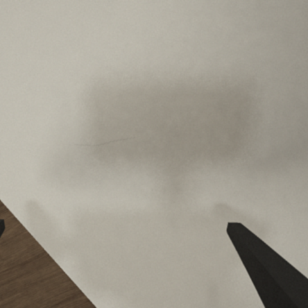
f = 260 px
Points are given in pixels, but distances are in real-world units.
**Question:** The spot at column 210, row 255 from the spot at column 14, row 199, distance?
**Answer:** 12.2 cm

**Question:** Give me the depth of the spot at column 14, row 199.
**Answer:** 13.5 cm

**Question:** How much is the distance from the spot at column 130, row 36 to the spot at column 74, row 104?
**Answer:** 4.0 cm

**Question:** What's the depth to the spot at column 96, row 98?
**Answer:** 11.9 cm

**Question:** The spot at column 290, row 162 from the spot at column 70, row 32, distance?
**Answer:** 12.7 cm

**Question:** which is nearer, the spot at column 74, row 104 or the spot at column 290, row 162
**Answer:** the spot at column 74, row 104

